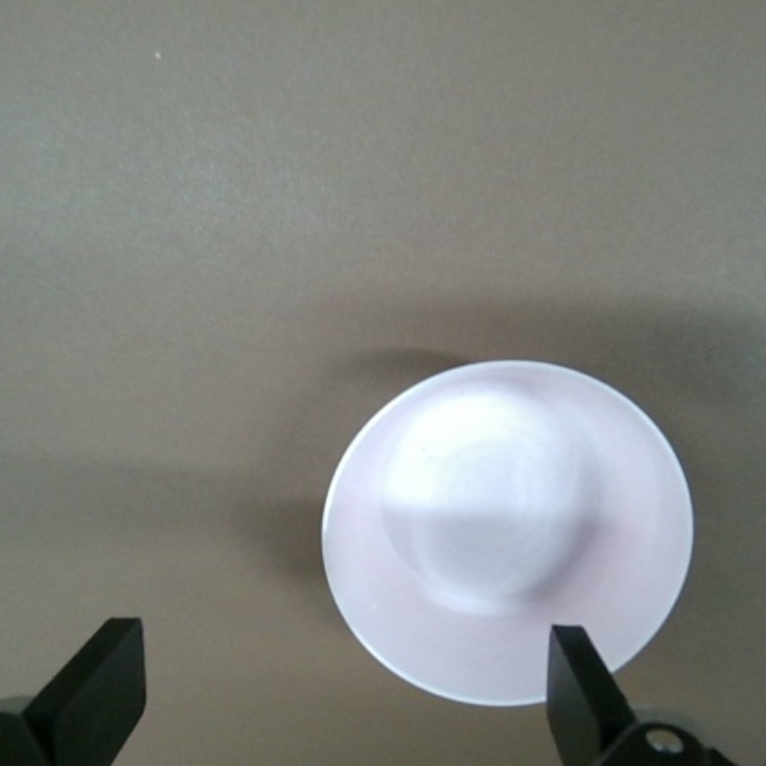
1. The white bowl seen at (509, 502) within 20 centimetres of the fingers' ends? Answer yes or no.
yes
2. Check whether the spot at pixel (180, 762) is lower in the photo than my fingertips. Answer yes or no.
yes
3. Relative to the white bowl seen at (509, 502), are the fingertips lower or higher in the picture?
lower
